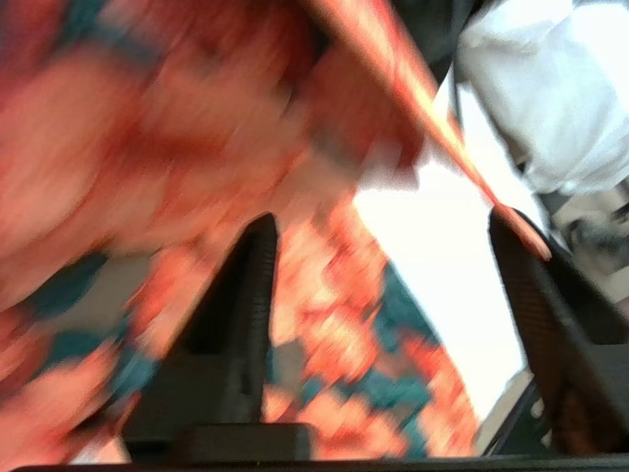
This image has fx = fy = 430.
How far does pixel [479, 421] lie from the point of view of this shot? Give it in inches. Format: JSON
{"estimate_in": 16}
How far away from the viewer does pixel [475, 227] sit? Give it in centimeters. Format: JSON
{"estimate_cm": 46}
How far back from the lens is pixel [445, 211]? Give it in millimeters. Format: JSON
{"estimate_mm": 443}
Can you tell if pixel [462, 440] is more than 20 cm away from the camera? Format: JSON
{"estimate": true}
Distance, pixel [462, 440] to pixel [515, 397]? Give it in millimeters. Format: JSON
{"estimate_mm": 102}
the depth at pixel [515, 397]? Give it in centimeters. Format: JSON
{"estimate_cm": 43}
